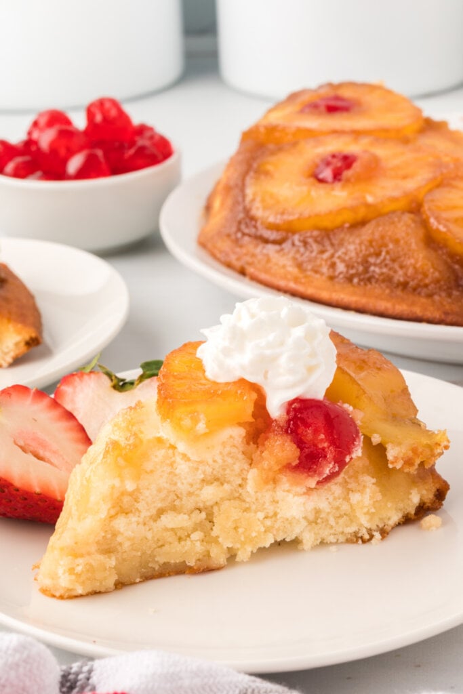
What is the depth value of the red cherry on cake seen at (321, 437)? 43.6 cm.
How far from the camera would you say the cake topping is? 44.1 cm.
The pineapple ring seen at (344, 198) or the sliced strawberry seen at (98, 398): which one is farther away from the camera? The pineapple ring.
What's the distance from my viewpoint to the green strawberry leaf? 49.5 cm.
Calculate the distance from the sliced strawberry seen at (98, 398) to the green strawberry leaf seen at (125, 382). 1.1 cm.
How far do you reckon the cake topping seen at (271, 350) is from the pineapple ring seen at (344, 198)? 18.3 cm.
